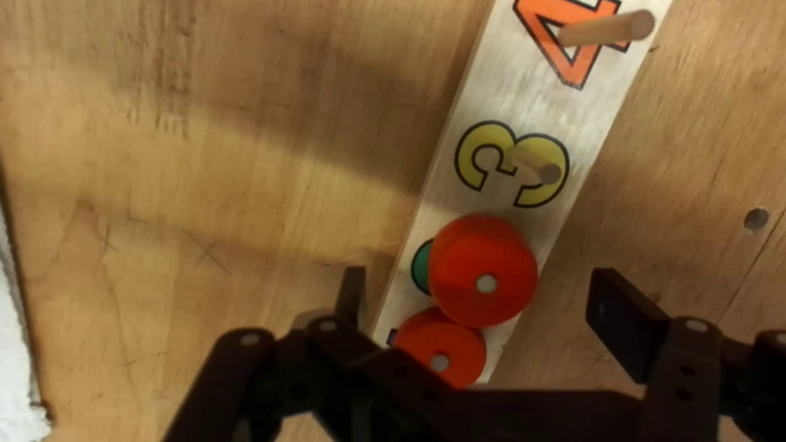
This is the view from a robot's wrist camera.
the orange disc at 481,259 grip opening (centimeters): 3.6
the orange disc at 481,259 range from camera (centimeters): 14.8
